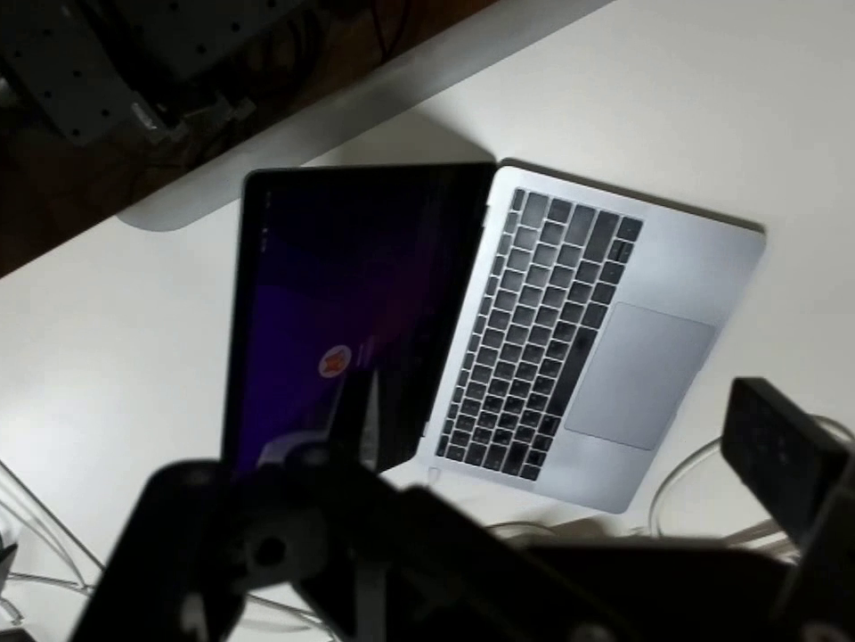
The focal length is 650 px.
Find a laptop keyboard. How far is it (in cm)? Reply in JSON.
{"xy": [565, 239], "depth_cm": 52.3}
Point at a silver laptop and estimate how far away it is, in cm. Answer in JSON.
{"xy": [609, 282], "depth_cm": 53.7}
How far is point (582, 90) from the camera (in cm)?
47.8
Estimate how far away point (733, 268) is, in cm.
52.0
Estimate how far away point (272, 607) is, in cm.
78.5
